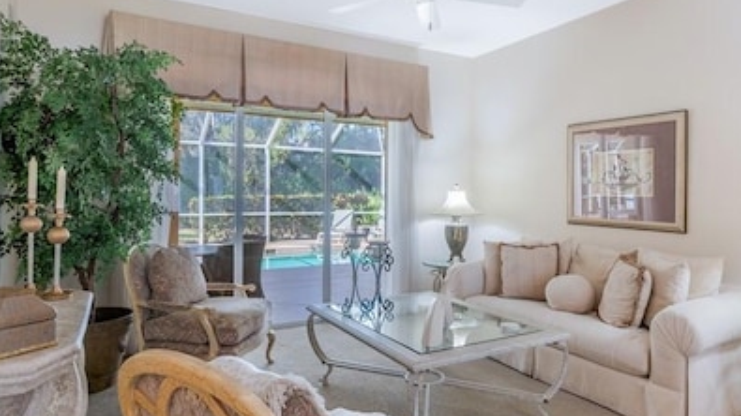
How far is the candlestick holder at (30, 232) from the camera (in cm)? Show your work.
Edge pixels: (31, 202), (31, 290)
Real span ≈ 37.3 cm
Span in the image = 290 - 202 = 88 px
Focal length ≈ 530 px
Distance = focal length * real span / span in the image = 530 * 37.3 / 88 = 224.6 cm
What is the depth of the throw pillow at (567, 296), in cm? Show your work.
Edge pixels: (544, 294), (595, 294)
Real span ≈ 35.3 cm
Span in the image = 595 - 544 = 51 px
Distance = focal length * real span / span in the image = 530 * 35.3 / 51 = 366.8 cm
